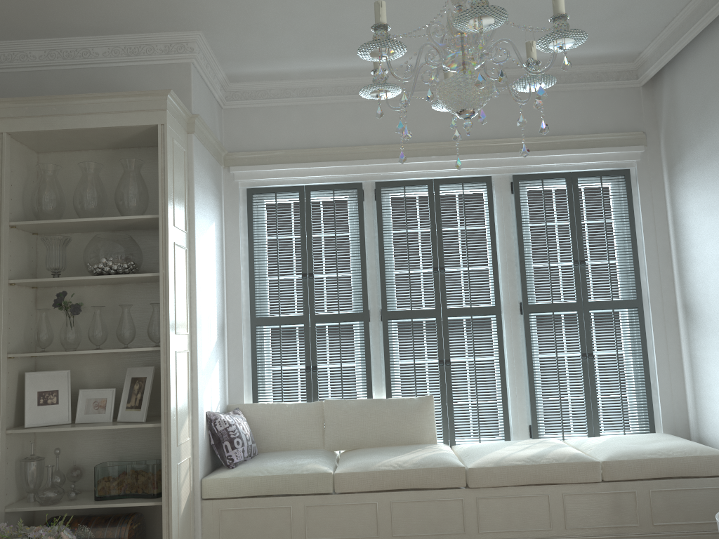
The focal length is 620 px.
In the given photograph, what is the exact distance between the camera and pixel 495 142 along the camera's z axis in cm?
464

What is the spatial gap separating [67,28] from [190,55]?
2.40 feet

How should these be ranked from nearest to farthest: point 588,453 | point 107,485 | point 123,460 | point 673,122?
point 107,485
point 123,460
point 588,453
point 673,122

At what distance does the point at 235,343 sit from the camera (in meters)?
4.53

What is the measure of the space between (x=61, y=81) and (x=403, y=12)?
219cm

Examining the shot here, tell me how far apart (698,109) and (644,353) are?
170 cm

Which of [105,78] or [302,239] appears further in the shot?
[302,239]

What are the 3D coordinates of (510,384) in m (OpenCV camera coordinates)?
(1.09, 0.83, 4.50)

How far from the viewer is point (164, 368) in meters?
3.34

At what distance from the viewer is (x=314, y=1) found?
360cm

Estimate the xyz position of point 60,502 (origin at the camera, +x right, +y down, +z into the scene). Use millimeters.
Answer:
(-1632, 1272, 3402)

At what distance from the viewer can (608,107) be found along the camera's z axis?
15.3ft

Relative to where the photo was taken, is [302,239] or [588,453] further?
[302,239]

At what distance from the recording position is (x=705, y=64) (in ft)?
13.0

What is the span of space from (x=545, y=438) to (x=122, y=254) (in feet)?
9.80

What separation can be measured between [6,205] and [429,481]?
2865 mm

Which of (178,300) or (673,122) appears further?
(673,122)

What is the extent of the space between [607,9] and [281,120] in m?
2.34

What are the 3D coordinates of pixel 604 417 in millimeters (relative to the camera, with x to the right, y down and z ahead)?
(1737, 1046, 4408)

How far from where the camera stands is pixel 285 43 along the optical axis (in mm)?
4094

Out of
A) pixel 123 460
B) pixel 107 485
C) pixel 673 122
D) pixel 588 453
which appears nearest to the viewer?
pixel 107 485

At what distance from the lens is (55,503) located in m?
3.36

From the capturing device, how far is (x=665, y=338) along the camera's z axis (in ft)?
14.7
